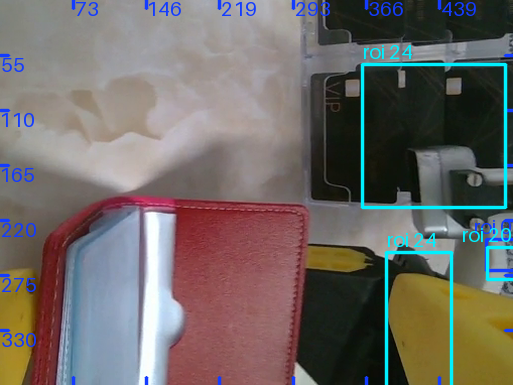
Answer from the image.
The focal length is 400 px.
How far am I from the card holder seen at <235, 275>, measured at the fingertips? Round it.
7 centimeters.

